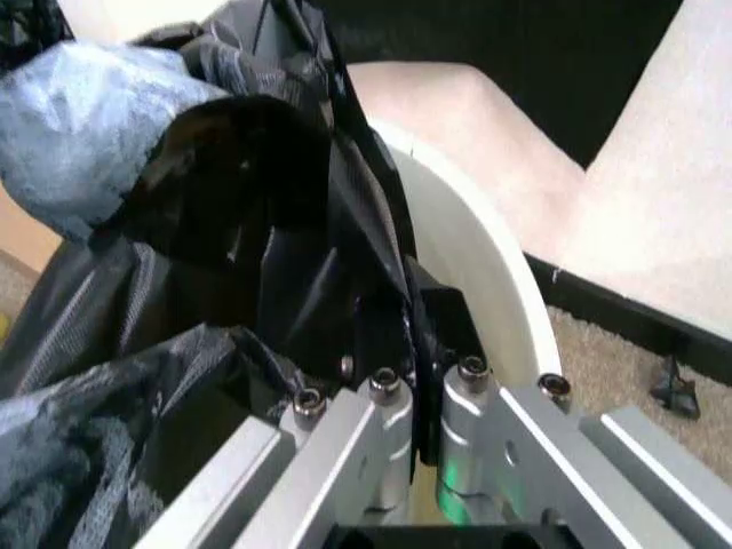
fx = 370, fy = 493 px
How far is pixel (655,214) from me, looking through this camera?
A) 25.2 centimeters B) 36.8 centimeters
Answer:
B
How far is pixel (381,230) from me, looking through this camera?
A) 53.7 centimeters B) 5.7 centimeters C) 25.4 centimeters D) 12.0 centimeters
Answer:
D
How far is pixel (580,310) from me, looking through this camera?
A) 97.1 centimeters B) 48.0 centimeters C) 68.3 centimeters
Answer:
B
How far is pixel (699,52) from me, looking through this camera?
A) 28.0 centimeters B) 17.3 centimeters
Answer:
A
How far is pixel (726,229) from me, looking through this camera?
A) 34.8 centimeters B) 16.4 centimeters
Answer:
A
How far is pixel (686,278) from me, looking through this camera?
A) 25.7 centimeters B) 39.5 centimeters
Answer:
B
